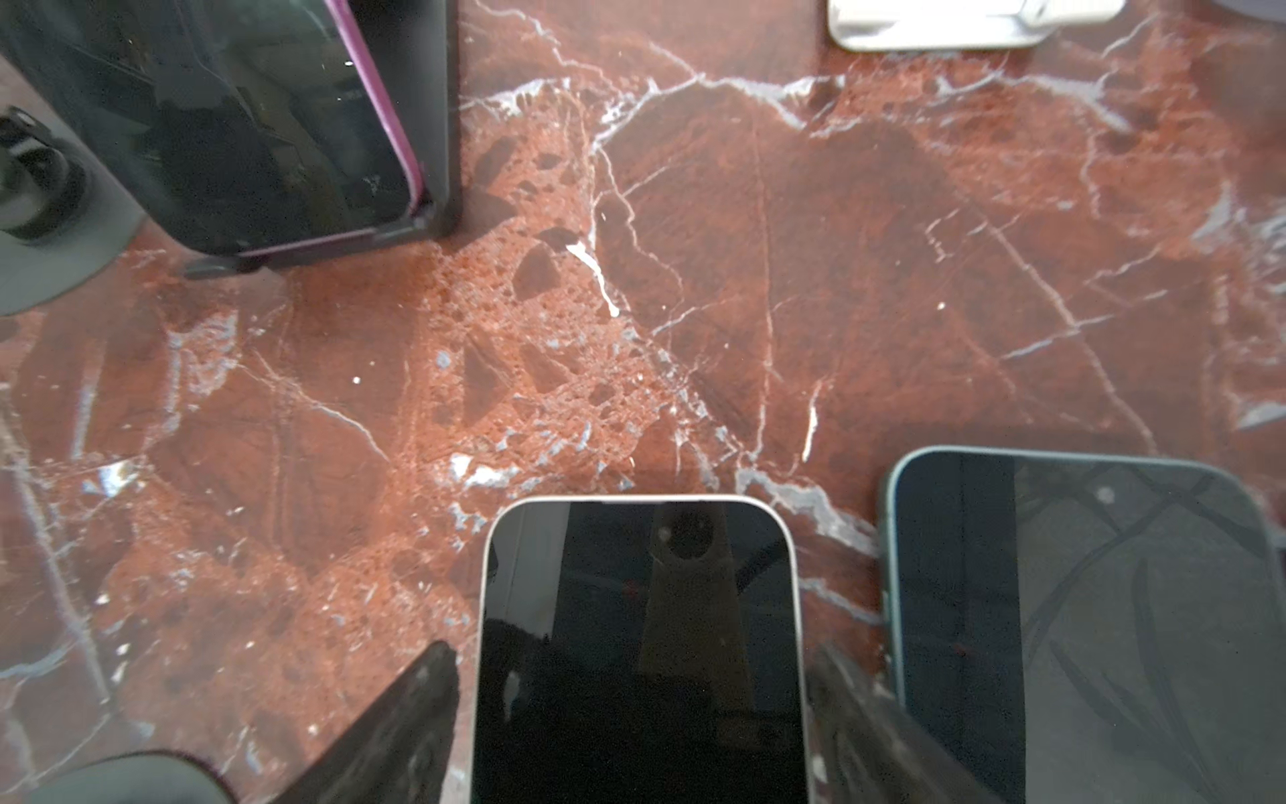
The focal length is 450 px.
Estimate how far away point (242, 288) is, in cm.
14.9
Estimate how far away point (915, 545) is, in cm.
9.8
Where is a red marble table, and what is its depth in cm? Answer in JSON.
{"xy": [765, 279], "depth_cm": 12.9}
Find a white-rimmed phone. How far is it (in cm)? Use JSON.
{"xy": [640, 627], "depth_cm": 10.1}
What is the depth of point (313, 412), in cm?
13.4
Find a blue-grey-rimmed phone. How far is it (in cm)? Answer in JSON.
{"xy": [1086, 627], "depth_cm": 9.2}
